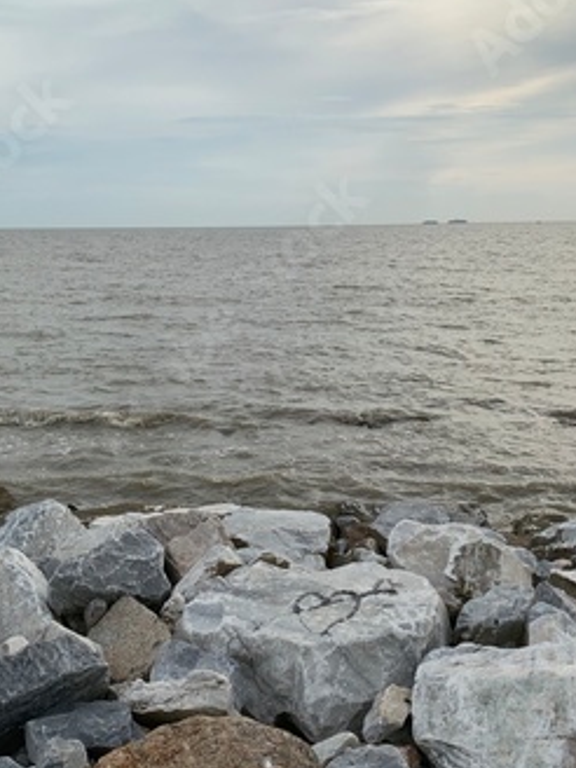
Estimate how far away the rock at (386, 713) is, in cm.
471.9
